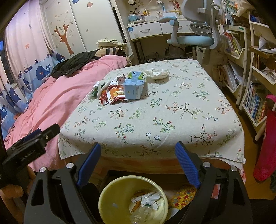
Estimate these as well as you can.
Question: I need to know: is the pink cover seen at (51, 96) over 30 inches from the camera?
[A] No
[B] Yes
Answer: [A]

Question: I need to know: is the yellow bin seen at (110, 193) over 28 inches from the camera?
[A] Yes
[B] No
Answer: [B]

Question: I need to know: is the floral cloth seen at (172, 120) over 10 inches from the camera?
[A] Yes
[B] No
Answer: [B]

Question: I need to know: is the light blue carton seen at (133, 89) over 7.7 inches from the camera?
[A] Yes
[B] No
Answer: [A]

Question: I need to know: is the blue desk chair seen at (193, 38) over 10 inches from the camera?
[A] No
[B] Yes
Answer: [B]

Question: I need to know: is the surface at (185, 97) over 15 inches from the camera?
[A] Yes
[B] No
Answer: [B]

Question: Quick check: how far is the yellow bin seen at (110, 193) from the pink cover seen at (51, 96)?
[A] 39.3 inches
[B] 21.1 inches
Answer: [B]

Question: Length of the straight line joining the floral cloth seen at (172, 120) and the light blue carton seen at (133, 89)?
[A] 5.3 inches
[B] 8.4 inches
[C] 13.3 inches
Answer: [A]

